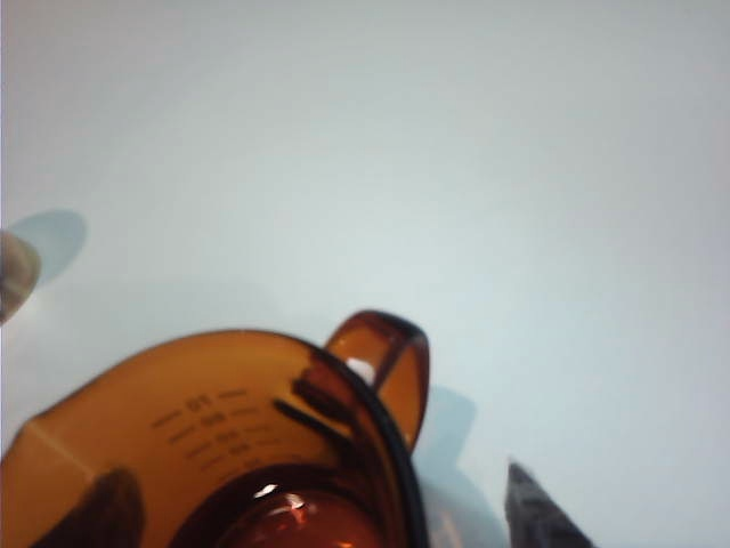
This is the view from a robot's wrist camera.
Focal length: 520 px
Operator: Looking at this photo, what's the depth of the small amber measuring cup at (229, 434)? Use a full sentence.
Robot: The small amber measuring cup at (229, 434) has a depth from the camera of 9.4 centimetres.
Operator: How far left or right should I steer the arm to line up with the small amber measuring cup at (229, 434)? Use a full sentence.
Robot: The sideways correction needed to align the end effector with the small amber measuring cup at (229, 434) is 1.7 centimetres left.
